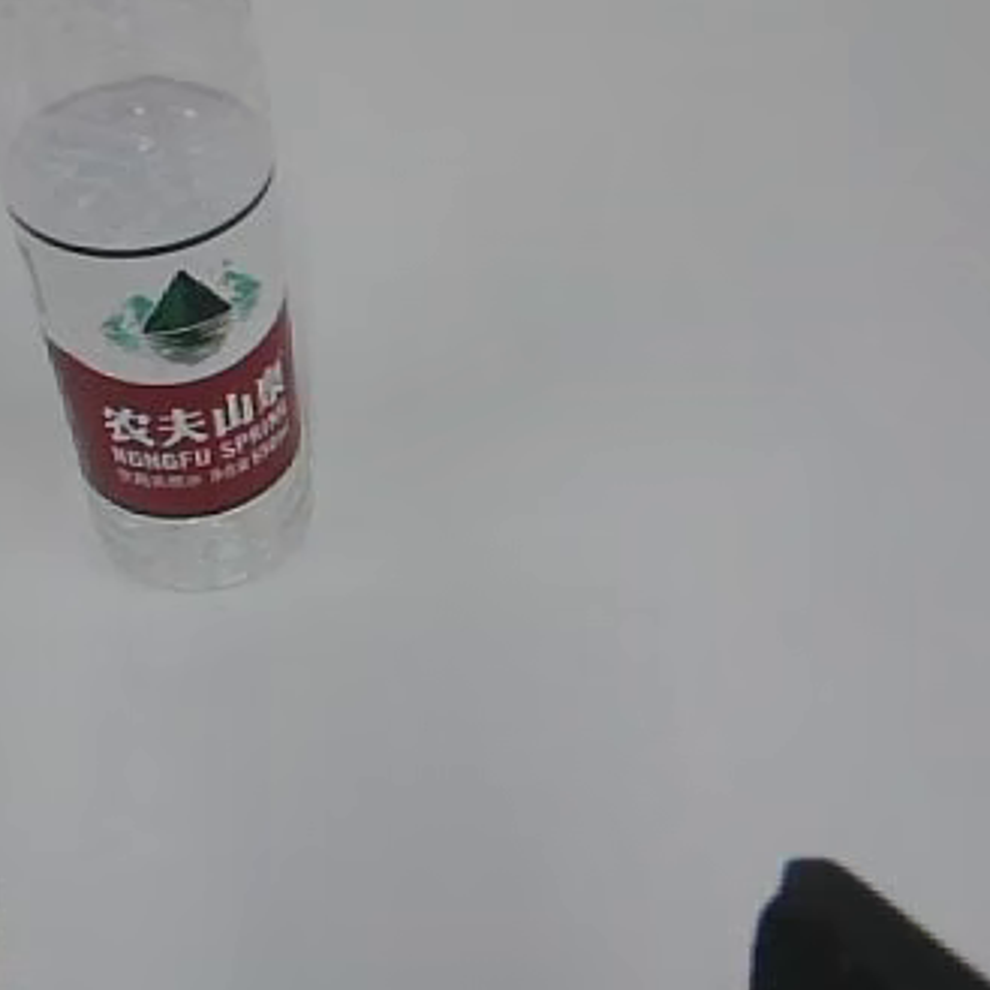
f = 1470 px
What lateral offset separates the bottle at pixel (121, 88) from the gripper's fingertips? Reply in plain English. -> The left/right gap between the gripper fingers and the bottle at pixel (121, 88) measures 1.8 inches left.
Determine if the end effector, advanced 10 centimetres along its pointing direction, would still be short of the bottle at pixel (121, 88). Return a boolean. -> true
